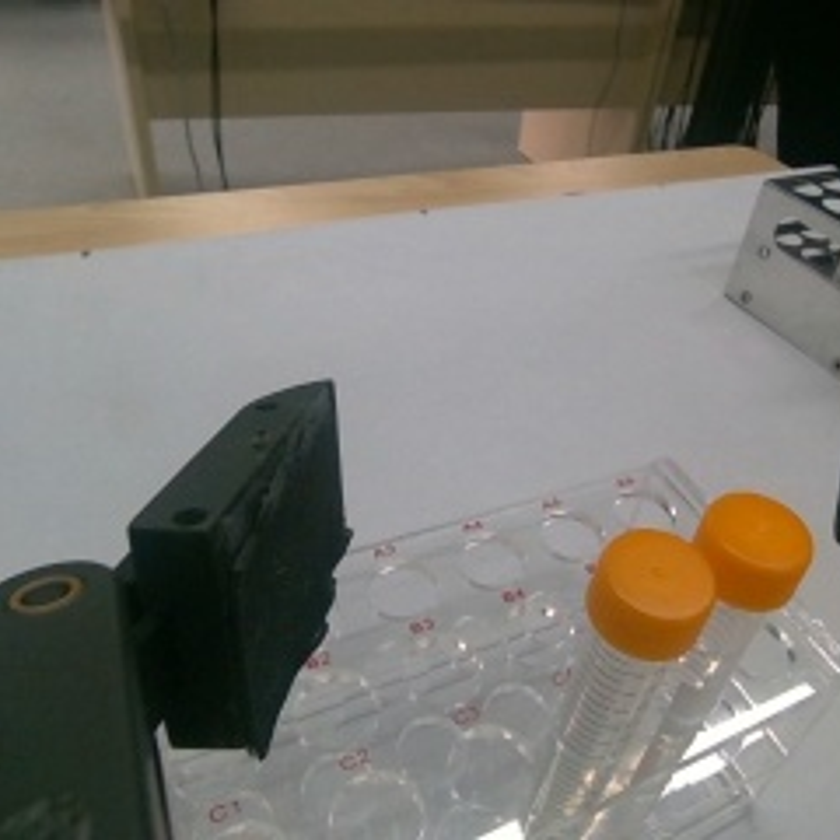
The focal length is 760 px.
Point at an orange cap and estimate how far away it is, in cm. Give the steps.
Position in the image: (652, 589)
Opposite edges: (595, 567), (705, 622)
Span in pixels = √((705 - 595)² + (622 - 567)²) = 123 px
Real span ≈ 2.0 cm
Depth = focal length × real span / span in pixels = 760 × 2.0 / 123 = 12.4 cm
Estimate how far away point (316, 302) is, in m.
0.399
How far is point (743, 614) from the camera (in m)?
0.140
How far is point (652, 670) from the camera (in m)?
0.132
